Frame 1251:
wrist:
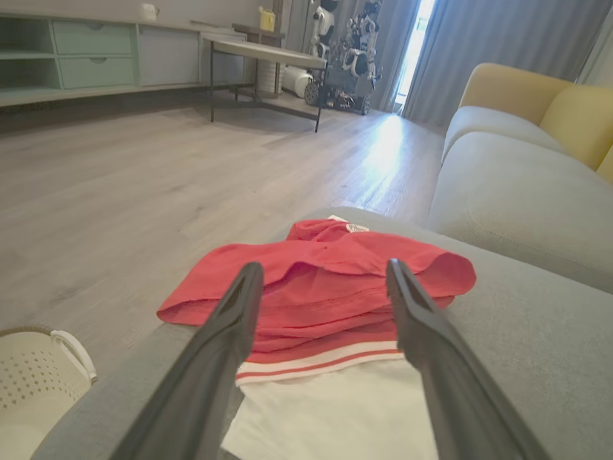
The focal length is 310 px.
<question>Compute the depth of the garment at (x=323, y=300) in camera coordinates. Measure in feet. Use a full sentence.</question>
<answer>The depth of the garment at (x=323, y=300) is 0.8ft.</answer>
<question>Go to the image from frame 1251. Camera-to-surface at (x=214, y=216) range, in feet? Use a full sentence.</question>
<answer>Looking through the camera, the surface at (x=214, y=216) is about 3.6ft away.</answer>
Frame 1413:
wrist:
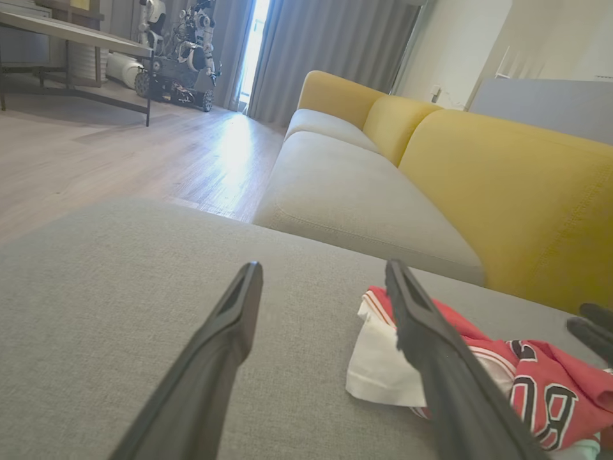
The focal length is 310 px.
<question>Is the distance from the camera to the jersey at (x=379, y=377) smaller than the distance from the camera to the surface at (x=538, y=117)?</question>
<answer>Yes.</answer>
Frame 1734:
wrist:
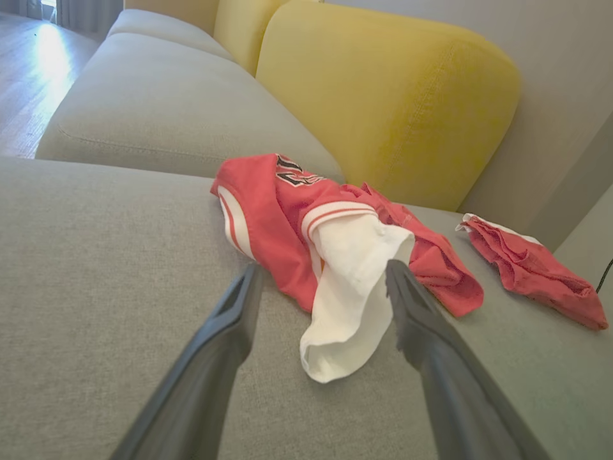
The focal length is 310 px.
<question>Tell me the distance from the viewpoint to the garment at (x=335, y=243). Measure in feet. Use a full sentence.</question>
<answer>Judging by eye, the garment at (x=335, y=243) is 0.7ft from the camera.</answer>
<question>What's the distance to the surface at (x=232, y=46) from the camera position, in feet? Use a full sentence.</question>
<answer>The surface at (x=232, y=46) lies at roughly 6.0ft from the camera.</answer>
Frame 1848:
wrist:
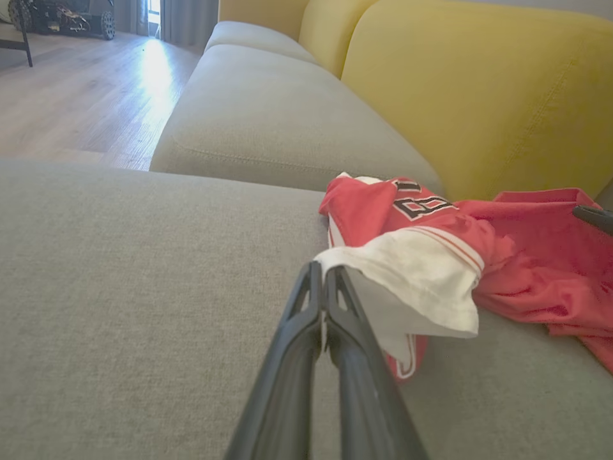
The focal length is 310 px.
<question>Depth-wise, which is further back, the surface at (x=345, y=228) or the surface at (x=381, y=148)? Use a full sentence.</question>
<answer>From the camera's viewpoint, the farther of the surface at (x=345, y=228) and the surface at (x=381, y=148) is the surface at (x=381, y=148).</answer>
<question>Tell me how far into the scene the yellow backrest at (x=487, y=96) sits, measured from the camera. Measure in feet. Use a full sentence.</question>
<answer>The yellow backrest at (x=487, y=96) is at a depth of 2.0ft.</answer>
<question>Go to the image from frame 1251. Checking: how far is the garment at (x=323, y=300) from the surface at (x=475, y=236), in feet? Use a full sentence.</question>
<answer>The distance of the garment at (x=323, y=300) from the surface at (x=475, y=236) is about 1.6ft.</answer>
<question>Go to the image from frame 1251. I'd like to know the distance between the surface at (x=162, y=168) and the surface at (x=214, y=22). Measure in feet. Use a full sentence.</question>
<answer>The distance from the surface at (x=162, y=168) to the surface at (x=214, y=22) is 6.2ft.</answer>
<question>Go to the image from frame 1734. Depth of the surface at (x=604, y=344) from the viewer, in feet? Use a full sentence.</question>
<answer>Measured from the camera, the surface at (x=604, y=344) is 1.1ft away.</answer>
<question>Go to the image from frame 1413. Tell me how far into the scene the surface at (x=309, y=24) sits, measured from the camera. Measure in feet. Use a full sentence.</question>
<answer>The depth of the surface at (x=309, y=24) is 10.7ft.</answer>
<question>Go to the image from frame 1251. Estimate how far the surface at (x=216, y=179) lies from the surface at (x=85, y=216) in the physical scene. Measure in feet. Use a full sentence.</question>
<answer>The Euclidean distance from the surface at (x=85, y=216) to the surface at (x=216, y=179) measures 1.7ft.</answer>
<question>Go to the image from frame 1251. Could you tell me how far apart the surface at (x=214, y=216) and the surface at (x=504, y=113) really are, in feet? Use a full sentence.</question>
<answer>The actual distance between the surface at (x=214, y=216) and the surface at (x=504, y=113) is close to 7.2ft.</answer>
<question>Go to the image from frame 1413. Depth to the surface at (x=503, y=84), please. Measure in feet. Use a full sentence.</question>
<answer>In camera coordinates, the surface at (x=503, y=84) has a depth of 4.9ft.</answer>
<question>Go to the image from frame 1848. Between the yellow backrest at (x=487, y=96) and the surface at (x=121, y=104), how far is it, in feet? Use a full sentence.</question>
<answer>The straight-line distance between the surface at (x=121, y=104) and the yellow backrest at (x=487, y=96) is 5.1ft.</answer>
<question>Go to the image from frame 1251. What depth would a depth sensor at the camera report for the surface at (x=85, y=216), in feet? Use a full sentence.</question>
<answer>The distance between the camera and the surface at (x=85, y=216) comes out to 3.2ft.</answer>
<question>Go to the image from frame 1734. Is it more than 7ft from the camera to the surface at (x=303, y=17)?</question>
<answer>No.</answer>
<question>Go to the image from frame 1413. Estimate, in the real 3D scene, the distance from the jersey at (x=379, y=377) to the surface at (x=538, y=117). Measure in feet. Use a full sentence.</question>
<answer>Between the jersey at (x=379, y=377) and the surface at (x=538, y=117), the distance is 4.6ft.</answer>
